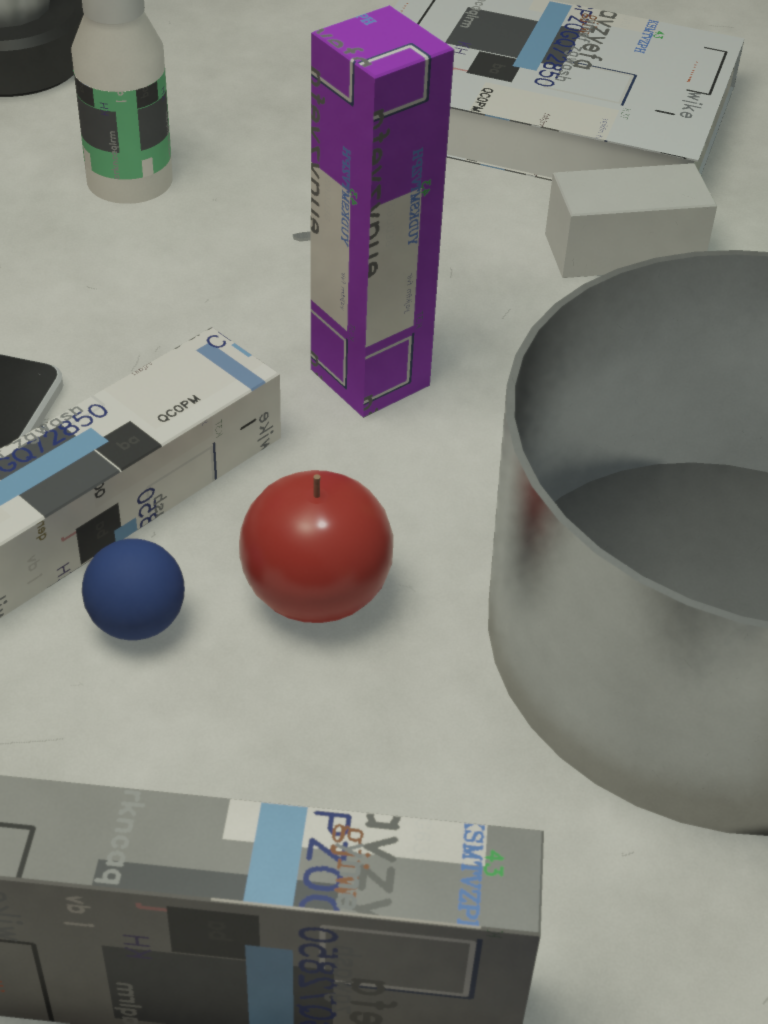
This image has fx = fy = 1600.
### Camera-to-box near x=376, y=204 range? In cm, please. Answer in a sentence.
Its depth is about 64.5 cm.

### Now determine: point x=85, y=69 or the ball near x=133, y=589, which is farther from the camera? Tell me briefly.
Looks like point x=85, y=69.

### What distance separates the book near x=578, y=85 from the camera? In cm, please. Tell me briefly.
Roughly 87.5 cm.

